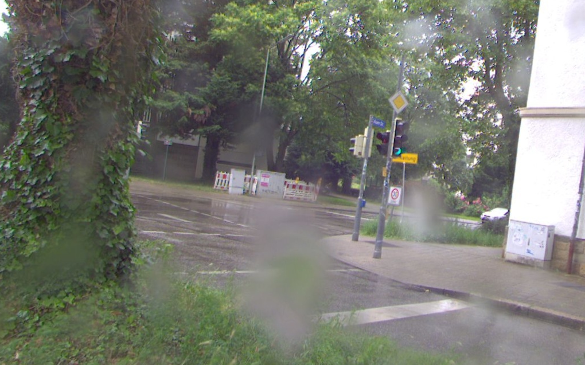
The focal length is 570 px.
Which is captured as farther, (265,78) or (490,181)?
(490,181)

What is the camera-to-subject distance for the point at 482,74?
2047cm

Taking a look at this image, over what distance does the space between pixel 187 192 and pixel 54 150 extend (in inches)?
859

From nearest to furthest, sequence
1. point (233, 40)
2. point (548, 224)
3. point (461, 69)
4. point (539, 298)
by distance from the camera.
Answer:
point (539, 298) < point (548, 224) < point (461, 69) < point (233, 40)

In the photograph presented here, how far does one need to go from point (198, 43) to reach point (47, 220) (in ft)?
110

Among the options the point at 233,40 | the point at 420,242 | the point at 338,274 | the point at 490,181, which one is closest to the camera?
the point at 338,274

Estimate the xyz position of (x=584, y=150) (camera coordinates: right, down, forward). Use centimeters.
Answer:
(696, -74, 1263)

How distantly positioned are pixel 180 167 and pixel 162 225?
36997 mm

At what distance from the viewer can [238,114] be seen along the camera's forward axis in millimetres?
35235

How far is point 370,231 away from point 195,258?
10.3m

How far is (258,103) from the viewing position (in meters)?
34.7

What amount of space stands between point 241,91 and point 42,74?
34.8 feet

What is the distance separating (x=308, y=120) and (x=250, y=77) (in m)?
5.46

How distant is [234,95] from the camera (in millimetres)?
33723

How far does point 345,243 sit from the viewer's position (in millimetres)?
15561

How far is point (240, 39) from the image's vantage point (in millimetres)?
33183

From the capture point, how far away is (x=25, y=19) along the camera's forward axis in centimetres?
3621

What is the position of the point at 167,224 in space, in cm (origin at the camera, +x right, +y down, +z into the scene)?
(-297, 98, 1451)

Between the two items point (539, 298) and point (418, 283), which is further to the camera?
point (418, 283)

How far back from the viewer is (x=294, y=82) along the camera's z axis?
3360cm

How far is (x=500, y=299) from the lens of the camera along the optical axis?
8.80 m

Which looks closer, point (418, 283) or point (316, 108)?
point (418, 283)

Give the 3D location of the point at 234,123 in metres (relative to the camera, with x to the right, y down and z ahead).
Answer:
(-3.34, -3.39, 34.84)
